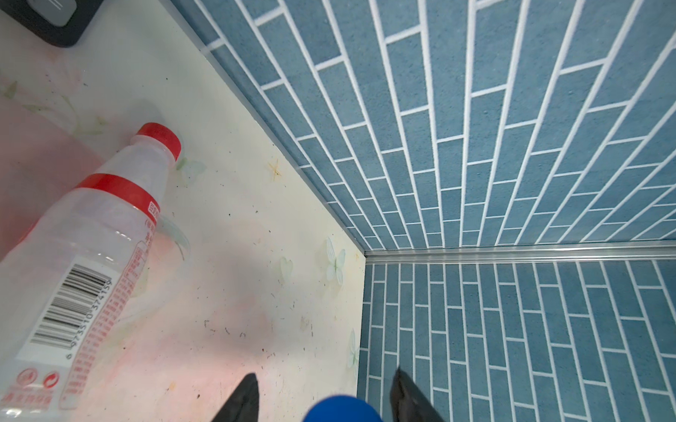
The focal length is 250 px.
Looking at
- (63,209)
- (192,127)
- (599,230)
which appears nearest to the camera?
(63,209)

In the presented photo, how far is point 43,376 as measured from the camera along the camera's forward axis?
97 mm

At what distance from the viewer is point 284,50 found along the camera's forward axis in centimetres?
30.6

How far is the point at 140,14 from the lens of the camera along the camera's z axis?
0.221 metres

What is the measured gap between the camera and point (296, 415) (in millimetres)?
358

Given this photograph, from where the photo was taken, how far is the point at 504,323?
0.616 metres

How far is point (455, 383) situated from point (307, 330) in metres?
0.432

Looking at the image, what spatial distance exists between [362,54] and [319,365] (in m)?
0.454

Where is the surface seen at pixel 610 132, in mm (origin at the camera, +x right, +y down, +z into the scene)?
(344, -91, 353)

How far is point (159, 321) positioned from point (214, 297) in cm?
5.7

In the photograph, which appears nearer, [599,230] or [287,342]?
[287,342]

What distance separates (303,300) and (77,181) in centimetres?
31.9

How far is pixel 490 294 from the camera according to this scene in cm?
65.6

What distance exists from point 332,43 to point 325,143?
0.149 meters

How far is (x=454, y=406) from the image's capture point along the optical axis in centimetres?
57.4

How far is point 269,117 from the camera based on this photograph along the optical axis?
39.2cm

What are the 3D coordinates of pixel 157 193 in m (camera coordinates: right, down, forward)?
(-0.130, -0.011, 0.176)

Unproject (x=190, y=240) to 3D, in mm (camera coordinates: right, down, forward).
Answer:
(-143, 27, 233)

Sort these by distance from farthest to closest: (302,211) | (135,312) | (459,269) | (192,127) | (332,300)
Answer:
(459,269) > (332,300) > (302,211) > (192,127) > (135,312)

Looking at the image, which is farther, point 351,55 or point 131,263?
point 351,55

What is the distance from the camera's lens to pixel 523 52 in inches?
11.17

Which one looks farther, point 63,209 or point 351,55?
point 351,55

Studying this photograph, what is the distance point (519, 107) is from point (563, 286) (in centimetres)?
50.2
